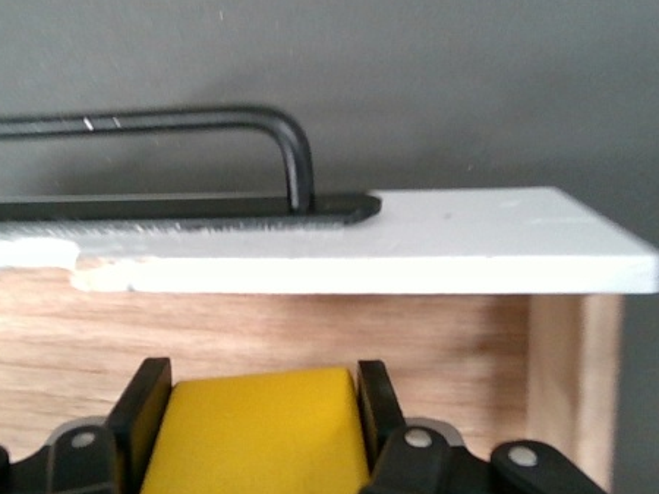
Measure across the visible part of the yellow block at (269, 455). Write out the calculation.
Actual size ~ 4.6 cm
Opposite edges: (153, 455), (365, 455)
Size in pixels = 365 - 153 = 212 px
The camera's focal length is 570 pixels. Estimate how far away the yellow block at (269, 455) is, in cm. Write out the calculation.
Distance from the camera = focal length * actual size / size in pixels = 570 * 4.6 / 212 = 12.4 cm
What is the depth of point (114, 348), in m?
0.218
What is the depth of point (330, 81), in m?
0.299
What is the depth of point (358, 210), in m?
0.165
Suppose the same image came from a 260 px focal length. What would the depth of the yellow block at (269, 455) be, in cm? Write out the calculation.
Distance from the camera = focal length * actual size / size in pixels = 260 * 4.6 / 212 = 5.6 cm
